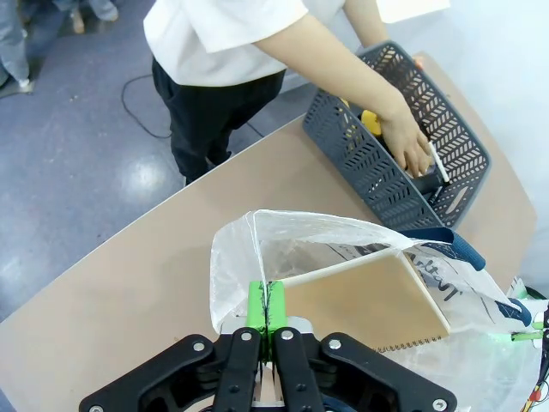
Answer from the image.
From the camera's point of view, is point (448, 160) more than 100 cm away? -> No.
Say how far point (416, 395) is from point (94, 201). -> 141.4 cm.
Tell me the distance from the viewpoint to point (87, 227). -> 117.3 cm.
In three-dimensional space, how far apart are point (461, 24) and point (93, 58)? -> 188.4 cm.
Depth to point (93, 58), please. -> 137.5 cm.
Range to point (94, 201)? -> 121.1 cm.
